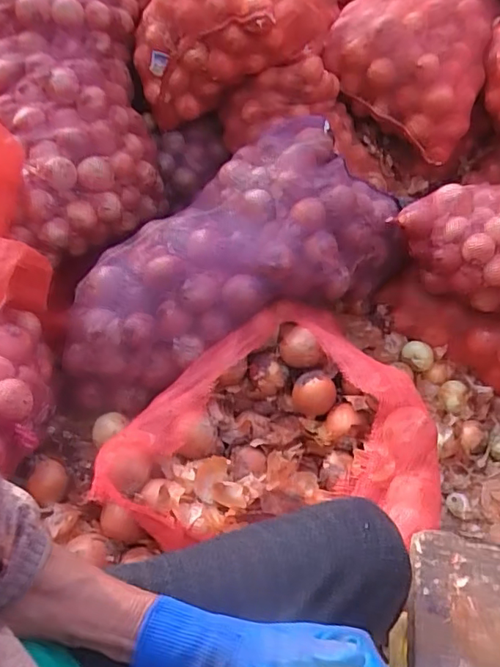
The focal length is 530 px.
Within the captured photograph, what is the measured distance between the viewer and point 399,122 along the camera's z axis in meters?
1.829

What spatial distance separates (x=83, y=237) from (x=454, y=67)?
6.154 feet

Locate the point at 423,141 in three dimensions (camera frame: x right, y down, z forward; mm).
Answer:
(583, -645, 1783)

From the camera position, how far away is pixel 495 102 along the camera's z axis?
2023 mm

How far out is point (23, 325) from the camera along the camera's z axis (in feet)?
3.205

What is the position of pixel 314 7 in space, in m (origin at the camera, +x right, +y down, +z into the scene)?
(0.214, -1.089, 1.771)

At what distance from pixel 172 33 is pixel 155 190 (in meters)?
0.369

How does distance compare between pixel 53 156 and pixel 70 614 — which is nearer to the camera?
pixel 70 614

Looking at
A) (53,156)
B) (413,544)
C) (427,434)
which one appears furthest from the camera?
(53,156)

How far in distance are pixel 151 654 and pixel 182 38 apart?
1.291m

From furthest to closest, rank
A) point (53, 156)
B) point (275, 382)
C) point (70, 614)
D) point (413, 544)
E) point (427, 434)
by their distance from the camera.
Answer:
point (53, 156) > point (275, 382) > point (427, 434) > point (413, 544) > point (70, 614)

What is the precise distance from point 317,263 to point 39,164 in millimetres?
639

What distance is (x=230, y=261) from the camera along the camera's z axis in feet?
3.382

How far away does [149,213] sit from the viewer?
133.7 cm

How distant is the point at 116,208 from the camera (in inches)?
47.60

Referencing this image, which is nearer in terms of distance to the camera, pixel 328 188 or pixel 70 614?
pixel 70 614

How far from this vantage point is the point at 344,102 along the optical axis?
182.1 centimetres

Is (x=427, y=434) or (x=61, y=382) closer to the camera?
(x=427, y=434)

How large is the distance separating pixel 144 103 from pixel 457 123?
1213 mm

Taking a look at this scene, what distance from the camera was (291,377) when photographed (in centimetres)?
102.6

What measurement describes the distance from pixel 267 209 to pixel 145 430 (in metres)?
0.517

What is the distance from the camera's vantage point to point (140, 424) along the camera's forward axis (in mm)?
867

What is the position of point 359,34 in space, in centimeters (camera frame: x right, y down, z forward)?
(49.3, -134.6, 238.2)
